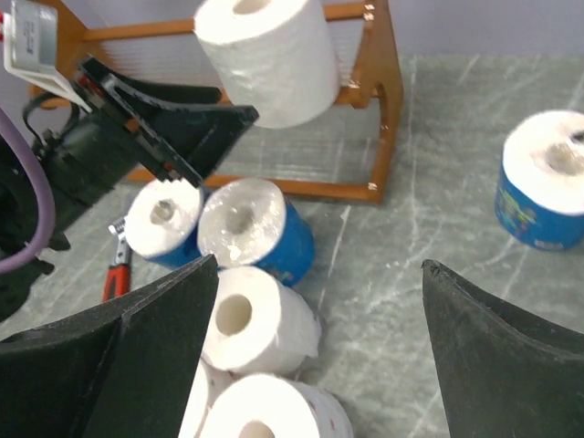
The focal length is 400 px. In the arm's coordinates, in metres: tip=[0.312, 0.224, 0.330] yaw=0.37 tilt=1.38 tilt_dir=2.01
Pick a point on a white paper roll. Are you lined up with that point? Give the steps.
White paper roll: at (568, 155)
Going straight down, the gripper lands at: (420, 373)
Offset right in the image ≈ 0.164 m
Offset up in the image ≈ 0.169 m
Image right, in the arm's axes = (cos(yaw), sin(yaw)) = (cos(0.37), sin(0.37)) = (0.932, 0.362)
Image up, in the arm's axes = (-sin(yaw), cos(yaw)) = (-0.362, 0.932)
Move = offset right × image right + offset up × image up = 0.164 × (0.932, 0.362) + 0.169 × (-0.362, 0.932) = (0.092, 0.217) m
Target = tip + move = (0.312, 0.224) + (0.092, 0.217) = (0.404, 0.441) m
Distance to move = √(0.092² + 0.217²) = 0.236 m
Lined up (within 0.02 m)? 0.236 ≥ 0.02, so no
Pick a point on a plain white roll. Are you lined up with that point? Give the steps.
Plain white roll: at (264, 36)
Going straight down, the gripper lands at: (420, 373)
Offset right in the image ≈ -0.069 m
Offset up in the image ≈ 0.223 m
Image right, in the arm's axes = (cos(yaw), sin(yaw)) = (cos(0.37), sin(0.37)) = (0.932, 0.362)
Image up, in the arm's axes = (-sin(yaw), cos(yaw)) = (-0.362, 0.932)
Move = offset right × image right + offset up × image up = -0.069 × (0.932, 0.362) + 0.223 × (-0.362, 0.932) = (-0.145, 0.183) m
Target = tip + move = (0.312, 0.224) + (-0.145, 0.183) = (0.167, 0.407) m
Distance to move = √((-0.145)² + 0.183²) = 0.233 m
Lined up (within 0.02 m)? 0.233 ≥ 0.02, so no
